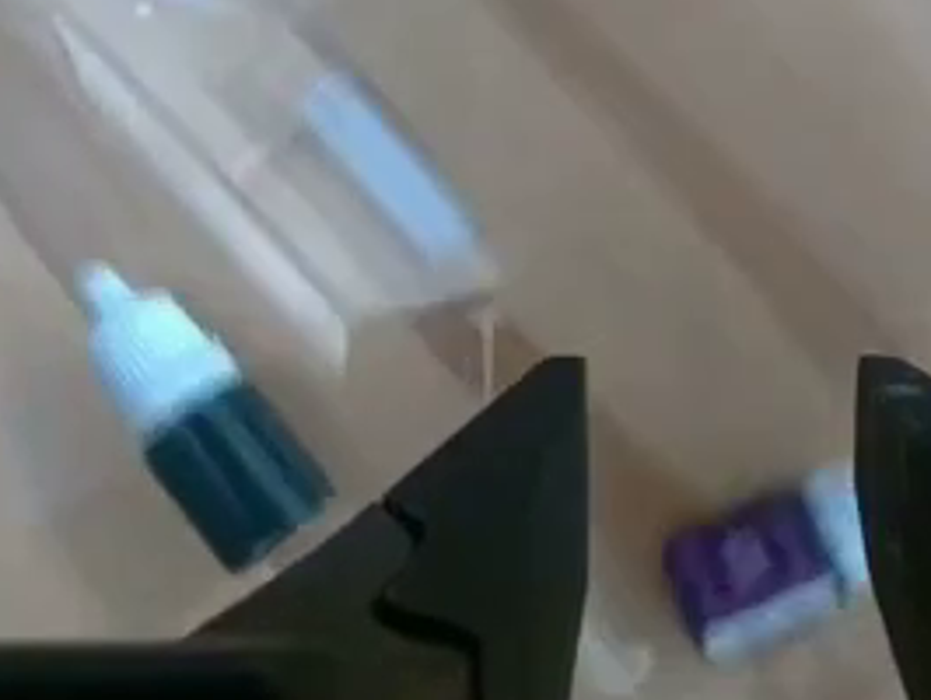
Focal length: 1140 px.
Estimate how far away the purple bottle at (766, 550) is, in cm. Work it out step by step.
Physical span ≈ 2.1 cm
Endpoints: (745, 502), (801, 630)
Span in the image = √((801 − 745)² + (630 − 502)²) = 140 px
Depth = focal length × physical span / span in the image = 1140 × 2.1 / 140 = 17.1 cm
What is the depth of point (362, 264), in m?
0.181
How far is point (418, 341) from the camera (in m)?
0.180
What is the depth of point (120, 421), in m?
0.180
